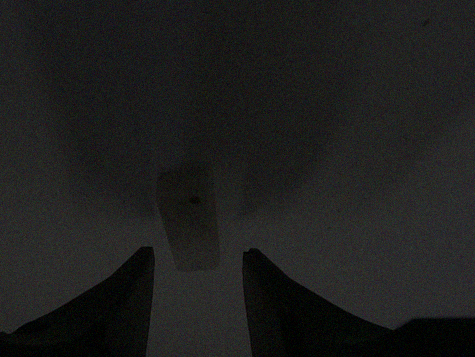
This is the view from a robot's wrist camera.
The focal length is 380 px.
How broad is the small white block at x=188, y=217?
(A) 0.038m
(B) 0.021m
B
